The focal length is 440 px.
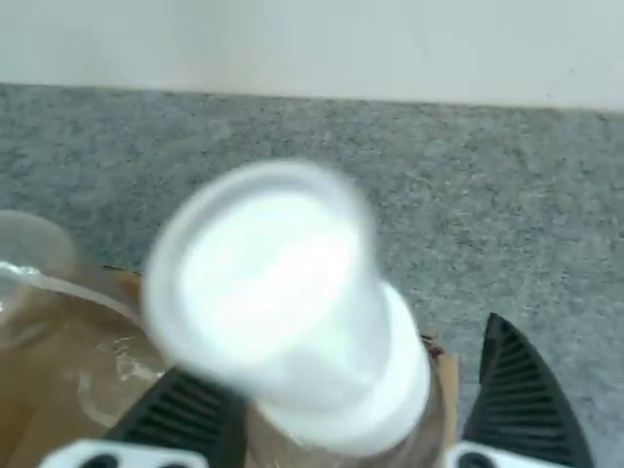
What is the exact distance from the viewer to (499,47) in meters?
0.23

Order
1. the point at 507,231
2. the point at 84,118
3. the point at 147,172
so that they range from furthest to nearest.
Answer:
the point at 84,118, the point at 147,172, the point at 507,231

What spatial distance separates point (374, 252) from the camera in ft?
0.64

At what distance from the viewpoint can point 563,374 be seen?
0.561ft

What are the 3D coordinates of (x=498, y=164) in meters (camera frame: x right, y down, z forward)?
(0.090, -0.036, 0.226)

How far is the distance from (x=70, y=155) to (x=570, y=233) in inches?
10.10

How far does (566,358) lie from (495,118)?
132mm

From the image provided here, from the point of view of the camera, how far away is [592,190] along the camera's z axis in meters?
0.22

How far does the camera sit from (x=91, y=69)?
0.26 metres

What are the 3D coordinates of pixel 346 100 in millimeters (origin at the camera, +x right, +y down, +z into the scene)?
(14, -77, 254)

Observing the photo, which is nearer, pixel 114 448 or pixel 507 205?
pixel 114 448

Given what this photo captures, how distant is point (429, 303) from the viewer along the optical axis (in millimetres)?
188

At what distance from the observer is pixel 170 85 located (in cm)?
26.3

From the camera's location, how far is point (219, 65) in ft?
0.82

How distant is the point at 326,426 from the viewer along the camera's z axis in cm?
9.3

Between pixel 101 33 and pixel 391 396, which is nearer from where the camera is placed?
pixel 391 396

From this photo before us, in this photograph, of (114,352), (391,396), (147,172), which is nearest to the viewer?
(391,396)

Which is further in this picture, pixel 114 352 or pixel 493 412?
pixel 114 352

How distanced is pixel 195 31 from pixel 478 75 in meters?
0.15

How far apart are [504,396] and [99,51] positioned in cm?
26.7

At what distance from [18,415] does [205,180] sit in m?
0.12

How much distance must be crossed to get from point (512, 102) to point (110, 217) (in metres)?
0.23

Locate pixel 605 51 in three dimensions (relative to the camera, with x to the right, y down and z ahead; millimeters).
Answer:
(145, -94, 225)
